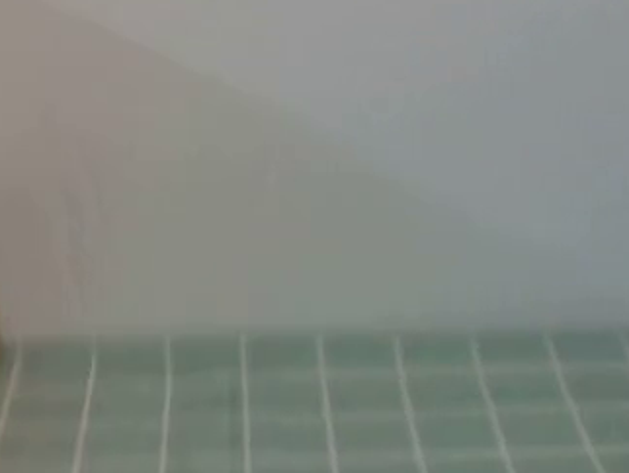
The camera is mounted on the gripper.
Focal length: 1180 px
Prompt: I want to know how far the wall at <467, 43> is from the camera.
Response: 25.2 in

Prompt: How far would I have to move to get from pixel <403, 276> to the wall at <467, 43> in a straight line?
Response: 5.9 in

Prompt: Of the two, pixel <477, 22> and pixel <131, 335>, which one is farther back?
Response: Pixel <131, 335>

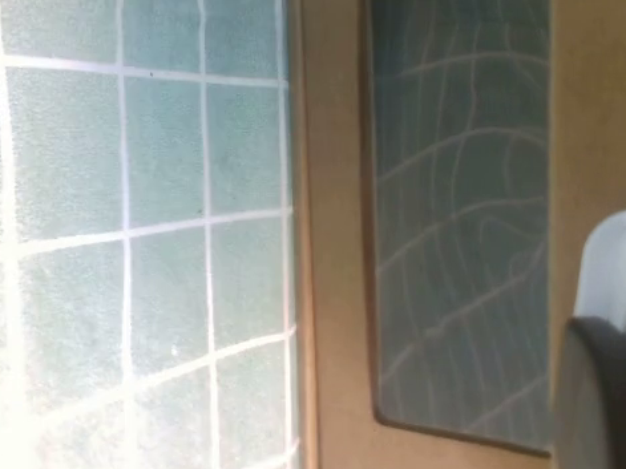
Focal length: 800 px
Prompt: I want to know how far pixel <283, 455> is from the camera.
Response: 12.3 in

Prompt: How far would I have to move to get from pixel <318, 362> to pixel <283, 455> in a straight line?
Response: 1.5 in

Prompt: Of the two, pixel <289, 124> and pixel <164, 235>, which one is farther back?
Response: Pixel <289, 124>

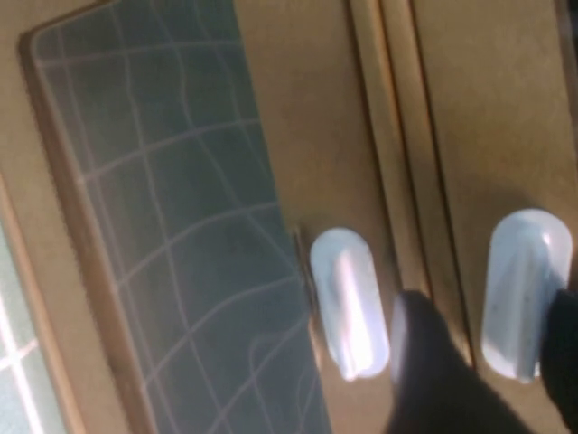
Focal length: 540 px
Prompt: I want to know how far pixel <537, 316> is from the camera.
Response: 4.4 in

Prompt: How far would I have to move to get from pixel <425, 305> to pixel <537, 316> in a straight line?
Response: 1.2 in

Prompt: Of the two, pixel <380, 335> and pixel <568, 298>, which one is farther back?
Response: Pixel <380, 335>

